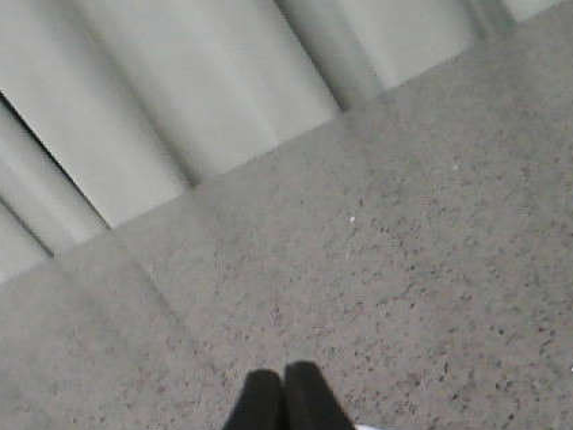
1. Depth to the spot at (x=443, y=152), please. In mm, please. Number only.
448
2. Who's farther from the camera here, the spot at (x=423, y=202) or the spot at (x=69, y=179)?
spot at (x=69, y=179)
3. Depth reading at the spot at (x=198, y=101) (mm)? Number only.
621
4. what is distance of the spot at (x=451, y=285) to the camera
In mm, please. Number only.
327
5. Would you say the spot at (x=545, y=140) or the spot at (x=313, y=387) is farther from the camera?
spot at (x=545, y=140)
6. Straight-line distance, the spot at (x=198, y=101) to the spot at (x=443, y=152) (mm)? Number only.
263
